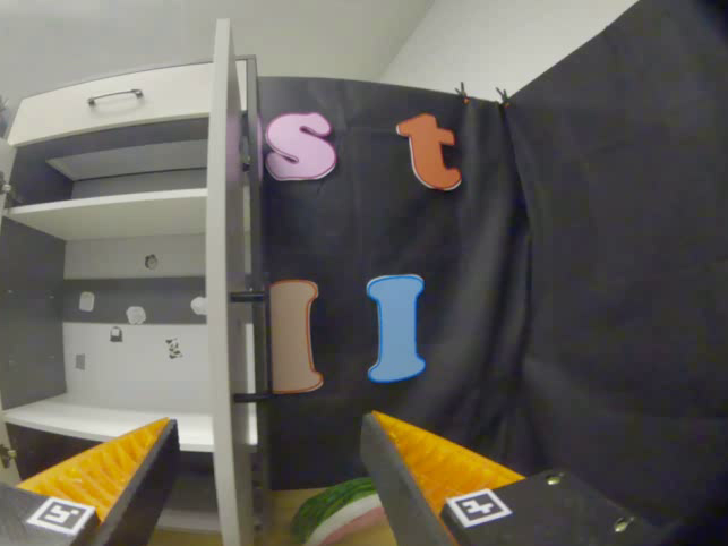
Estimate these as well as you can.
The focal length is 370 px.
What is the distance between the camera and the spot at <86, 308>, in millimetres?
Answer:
Approximately 662 mm.
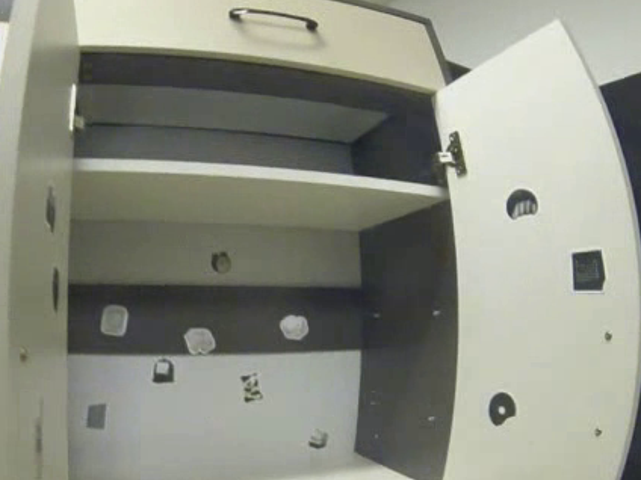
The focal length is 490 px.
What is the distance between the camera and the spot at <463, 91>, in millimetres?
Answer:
Approximately 595 mm.
